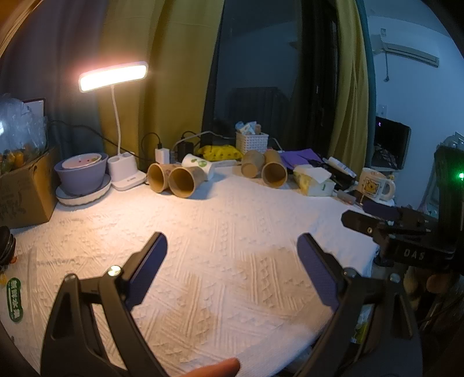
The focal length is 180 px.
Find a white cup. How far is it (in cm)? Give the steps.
Pixel: (190, 160)
Edges: (184, 156), (213, 174)
Apparent size = √((213 - 184)² + (174 - 156)²) = 34 px
Real size ≈ 9.9 cm
Depth = focal length × real size / apparent size = 180 × 9.9 / 34 = 52.4 cm
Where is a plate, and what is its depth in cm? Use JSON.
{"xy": [81, 160], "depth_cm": 37.0}
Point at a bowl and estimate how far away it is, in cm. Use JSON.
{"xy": [84, 179], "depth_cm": 31.5}
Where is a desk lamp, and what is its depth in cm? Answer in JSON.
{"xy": [124, 173], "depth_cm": 44.1}
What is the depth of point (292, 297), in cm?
19.0
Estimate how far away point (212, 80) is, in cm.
58.3
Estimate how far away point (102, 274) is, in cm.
18.0
